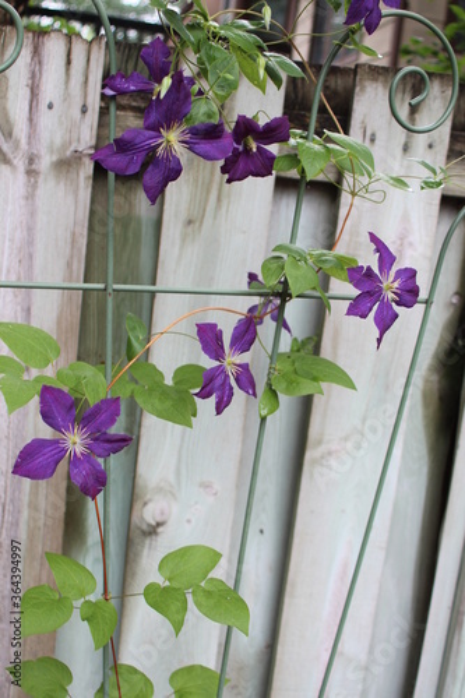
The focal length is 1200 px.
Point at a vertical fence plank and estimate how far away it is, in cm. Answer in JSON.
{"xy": [362, 447], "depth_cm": 145.6}
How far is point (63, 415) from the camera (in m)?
1.103
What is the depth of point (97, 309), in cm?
141.7
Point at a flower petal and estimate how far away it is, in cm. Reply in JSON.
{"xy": [127, 151], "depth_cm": 111.0}
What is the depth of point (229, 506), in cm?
144.7
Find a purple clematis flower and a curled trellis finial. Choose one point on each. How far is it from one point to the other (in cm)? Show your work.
Purple clematis flower: pixel (164, 141), depth ≈ 111.7 cm
Curled trellis finial: pixel (423, 77), depth ≈ 123.6 cm
Offset in the image plane ≈ 27.5 cm
Depth offset = 123.6 - 111.7 = 11.9 cm
Distance = sqrt(offset in the image plane^2 + depth offset^2) = sqrt(27.5^2 + 11.9^2) = 30.0 cm
